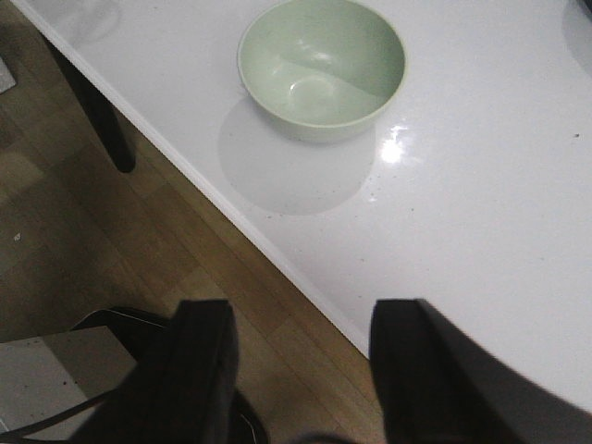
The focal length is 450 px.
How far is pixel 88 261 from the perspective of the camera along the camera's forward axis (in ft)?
3.81

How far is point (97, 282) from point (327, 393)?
621 mm

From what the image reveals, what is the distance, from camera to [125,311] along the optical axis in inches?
40.45

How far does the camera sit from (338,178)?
382 mm

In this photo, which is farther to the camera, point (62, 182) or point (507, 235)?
point (62, 182)

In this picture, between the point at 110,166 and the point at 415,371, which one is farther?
the point at 110,166

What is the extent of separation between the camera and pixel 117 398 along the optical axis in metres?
0.08

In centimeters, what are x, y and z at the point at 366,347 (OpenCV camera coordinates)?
(5.3, 9.7, 32.7)

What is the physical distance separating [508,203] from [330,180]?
0.479 ft

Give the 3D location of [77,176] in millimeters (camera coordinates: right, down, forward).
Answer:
(-592, -96, 1259)

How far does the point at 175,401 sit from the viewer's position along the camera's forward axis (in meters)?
0.08

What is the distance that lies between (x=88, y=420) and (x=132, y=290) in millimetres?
1131

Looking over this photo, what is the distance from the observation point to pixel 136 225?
120.1 cm

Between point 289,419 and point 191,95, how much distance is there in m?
0.83

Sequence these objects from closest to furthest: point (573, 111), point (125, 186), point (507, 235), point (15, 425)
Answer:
point (507, 235)
point (573, 111)
point (15, 425)
point (125, 186)

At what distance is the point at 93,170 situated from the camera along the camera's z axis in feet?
4.15

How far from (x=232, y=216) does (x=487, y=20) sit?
1.065 feet

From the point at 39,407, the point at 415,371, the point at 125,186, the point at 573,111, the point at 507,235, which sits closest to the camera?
the point at 415,371

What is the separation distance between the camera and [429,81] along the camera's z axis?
0.42m

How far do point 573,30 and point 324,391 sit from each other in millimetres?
853

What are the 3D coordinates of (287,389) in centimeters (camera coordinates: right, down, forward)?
(-1.3, 40.5, 103.9)

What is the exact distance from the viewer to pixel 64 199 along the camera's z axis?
4.044ft

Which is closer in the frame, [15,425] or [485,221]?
[485,221]
